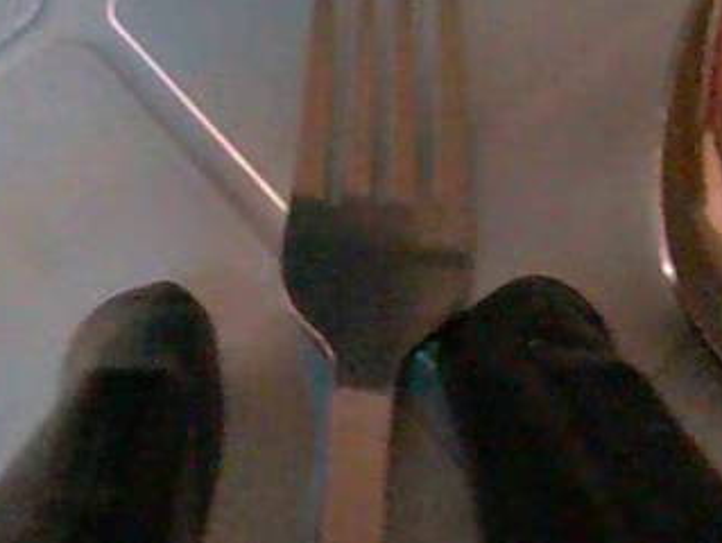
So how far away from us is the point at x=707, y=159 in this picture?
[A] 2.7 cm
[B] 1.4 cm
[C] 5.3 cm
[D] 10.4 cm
D
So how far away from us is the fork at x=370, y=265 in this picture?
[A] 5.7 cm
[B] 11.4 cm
B
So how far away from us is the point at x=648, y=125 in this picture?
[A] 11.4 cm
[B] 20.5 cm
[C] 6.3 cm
A
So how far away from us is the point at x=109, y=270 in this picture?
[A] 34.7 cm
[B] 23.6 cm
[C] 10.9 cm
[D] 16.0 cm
C
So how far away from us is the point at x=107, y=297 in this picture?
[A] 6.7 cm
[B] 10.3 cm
B
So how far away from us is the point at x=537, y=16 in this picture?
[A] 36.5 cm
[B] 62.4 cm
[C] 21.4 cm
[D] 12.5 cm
D
